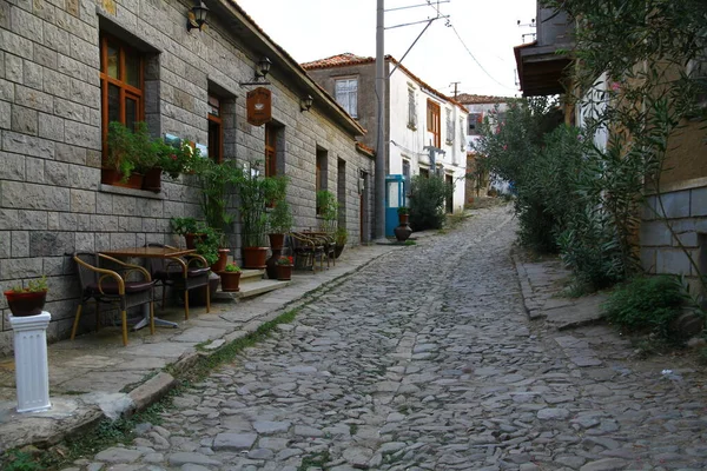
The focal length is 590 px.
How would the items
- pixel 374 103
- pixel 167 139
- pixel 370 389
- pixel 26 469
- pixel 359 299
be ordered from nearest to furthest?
pixel 26 469 → pixel 370 389 → pixel 167 139 → pixel 359 299 → pixel 374 103

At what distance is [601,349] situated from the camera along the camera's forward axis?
5.06 metres

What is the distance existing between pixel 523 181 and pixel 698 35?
26.8ft

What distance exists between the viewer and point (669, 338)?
4.82 metres

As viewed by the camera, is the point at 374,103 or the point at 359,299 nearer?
the point at 359,299

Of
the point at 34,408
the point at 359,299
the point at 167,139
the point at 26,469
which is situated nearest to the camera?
the point at 26,469

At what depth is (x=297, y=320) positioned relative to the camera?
22.6 feet

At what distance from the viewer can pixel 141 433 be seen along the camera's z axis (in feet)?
11.5

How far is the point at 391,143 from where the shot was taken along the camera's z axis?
67.4 ft

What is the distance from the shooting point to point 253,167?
9.17m

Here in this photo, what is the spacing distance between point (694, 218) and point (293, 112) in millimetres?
7850

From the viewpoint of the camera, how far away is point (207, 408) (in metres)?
4.07

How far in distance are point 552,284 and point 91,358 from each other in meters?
5.94

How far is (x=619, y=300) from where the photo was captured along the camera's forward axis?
214 inches

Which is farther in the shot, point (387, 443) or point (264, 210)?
point (264, 210)

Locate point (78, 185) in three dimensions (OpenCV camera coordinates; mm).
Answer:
(-2485, -452, 5344)

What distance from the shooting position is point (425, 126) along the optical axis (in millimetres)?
24328

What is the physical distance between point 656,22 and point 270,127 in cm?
823

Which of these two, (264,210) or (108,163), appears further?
(264,210)

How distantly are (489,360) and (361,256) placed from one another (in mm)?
8678

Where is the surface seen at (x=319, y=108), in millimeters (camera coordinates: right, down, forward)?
(-749, -2825, 13195)

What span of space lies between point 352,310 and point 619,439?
463 centimetres

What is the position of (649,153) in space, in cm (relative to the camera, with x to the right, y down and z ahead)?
(253, -70, 505)
